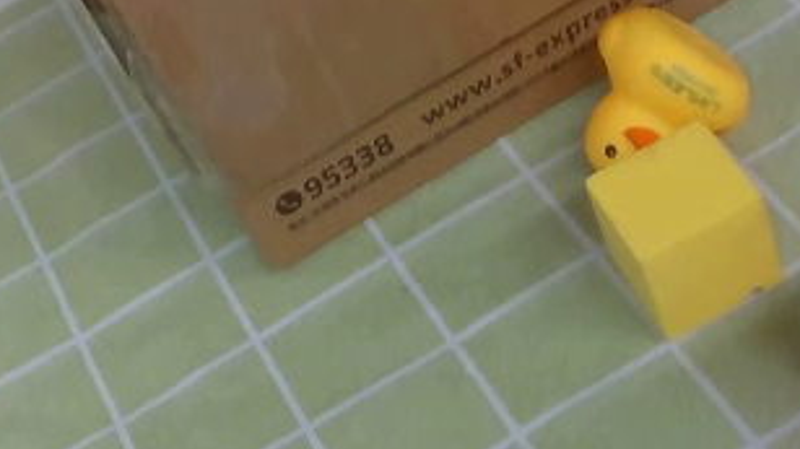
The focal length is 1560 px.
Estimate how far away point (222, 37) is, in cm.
42.1
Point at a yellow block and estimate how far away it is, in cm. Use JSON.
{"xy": [681, 214], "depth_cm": 41.8}
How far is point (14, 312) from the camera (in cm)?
53.0
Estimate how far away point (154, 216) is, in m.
0.535
